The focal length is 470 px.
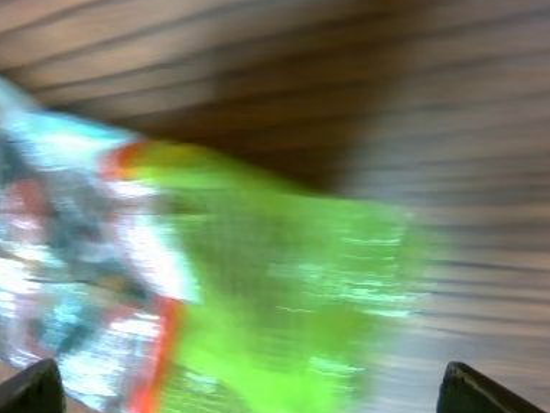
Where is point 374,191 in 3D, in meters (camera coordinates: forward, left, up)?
(0.140, -0.029, 0.004)

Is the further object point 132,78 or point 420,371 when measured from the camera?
point 420,371

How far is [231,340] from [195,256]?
0.105ft

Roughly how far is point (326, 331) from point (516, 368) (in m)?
0.075

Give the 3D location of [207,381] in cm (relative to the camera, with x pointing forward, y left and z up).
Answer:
(15.5, 2.3, -5.9)

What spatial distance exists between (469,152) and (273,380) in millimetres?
91

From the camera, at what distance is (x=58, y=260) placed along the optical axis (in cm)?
14.5

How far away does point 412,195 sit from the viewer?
0.456 ft

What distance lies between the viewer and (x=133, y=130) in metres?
0.144

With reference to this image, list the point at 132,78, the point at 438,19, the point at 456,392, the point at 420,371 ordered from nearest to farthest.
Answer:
the point at 456,392, the point at 438,19, the point at 132,78, the point at 420,371

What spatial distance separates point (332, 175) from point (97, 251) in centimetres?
7.6

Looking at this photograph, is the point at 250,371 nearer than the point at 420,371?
Yes

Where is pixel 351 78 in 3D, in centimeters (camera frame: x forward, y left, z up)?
(12.4, -2.0, 3.3)

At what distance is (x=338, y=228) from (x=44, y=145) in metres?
0.088

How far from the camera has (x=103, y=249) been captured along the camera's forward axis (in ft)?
0.461

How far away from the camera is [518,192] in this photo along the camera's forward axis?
13.3 centimetres

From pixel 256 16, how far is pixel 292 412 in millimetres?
119

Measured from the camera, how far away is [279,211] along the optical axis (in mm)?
127

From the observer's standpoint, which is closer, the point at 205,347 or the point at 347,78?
the point at 347,78

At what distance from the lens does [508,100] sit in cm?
12.1

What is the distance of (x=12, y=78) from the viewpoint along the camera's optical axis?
14.1 cm

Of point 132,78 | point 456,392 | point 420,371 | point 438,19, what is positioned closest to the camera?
point 456,392

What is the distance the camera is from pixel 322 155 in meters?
0.137
